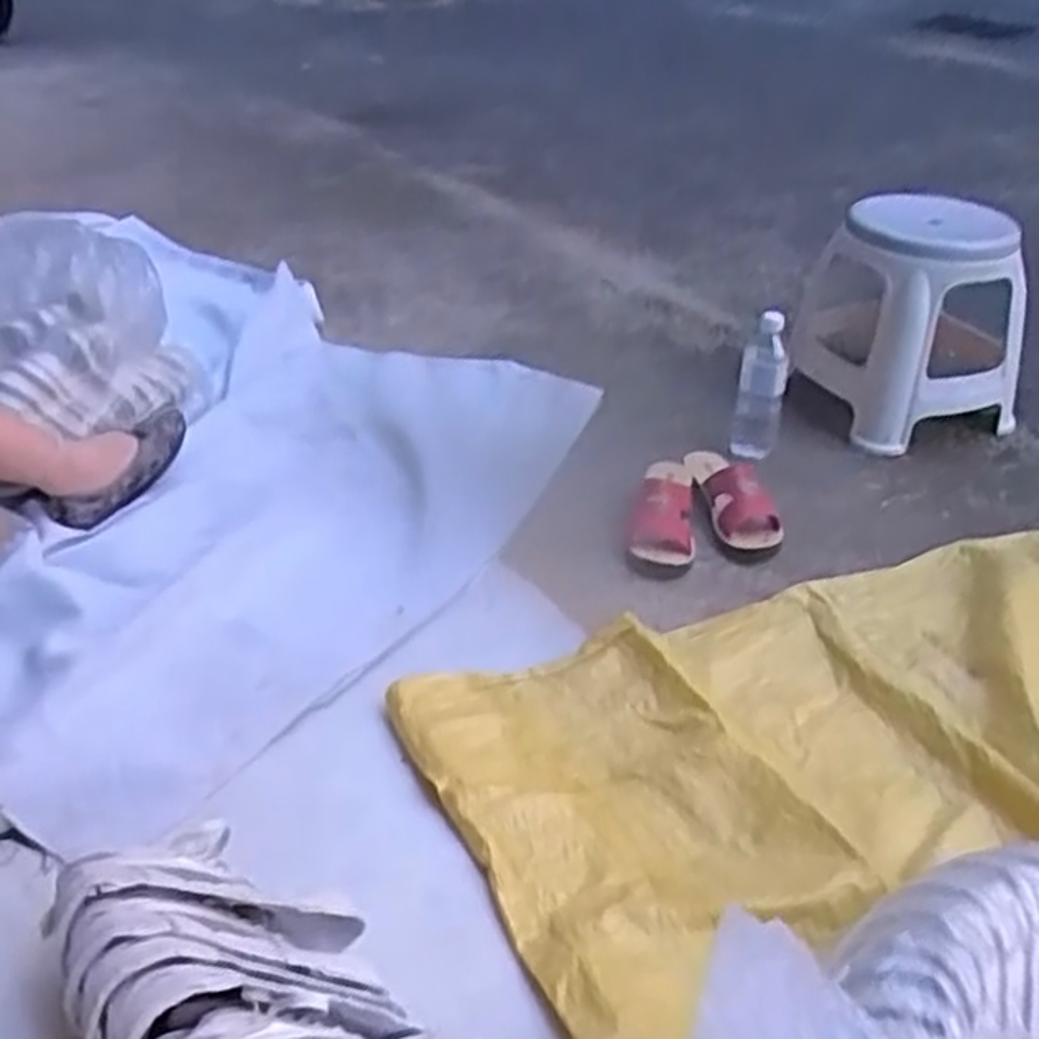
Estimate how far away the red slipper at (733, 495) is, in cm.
146.2
